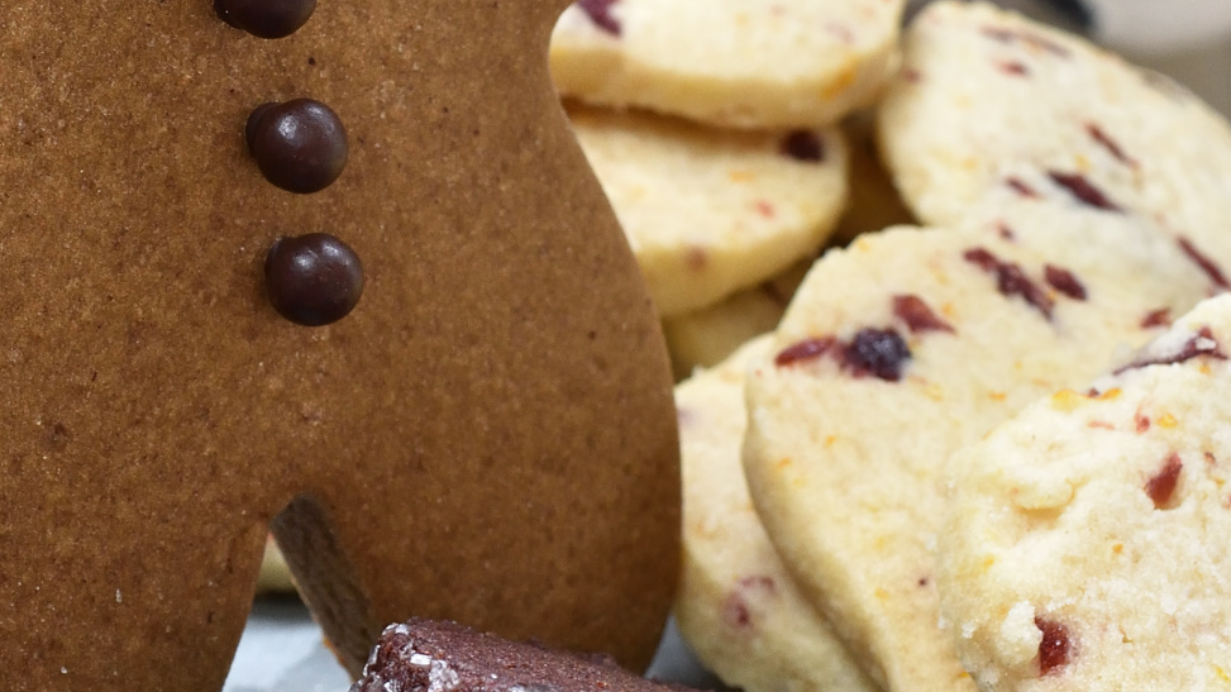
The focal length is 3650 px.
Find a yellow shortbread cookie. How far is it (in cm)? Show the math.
Pixel: (920, 413)
Opposite edges: (850, 647), (1015, 199)
Size in pixels = √((1015 − 850)² + (647 − 199)²) = 477 px
Real size ≈ 3.6 cm
Depth = focal length × real size ÷ size in pixels = 3650 × 3.6 ÷ 477 = 27.5 cm
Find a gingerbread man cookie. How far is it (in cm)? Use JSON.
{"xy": [103, 15], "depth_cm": 23.7}
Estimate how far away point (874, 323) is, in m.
0.28
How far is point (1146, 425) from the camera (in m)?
0.26
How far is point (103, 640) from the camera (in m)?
0.24
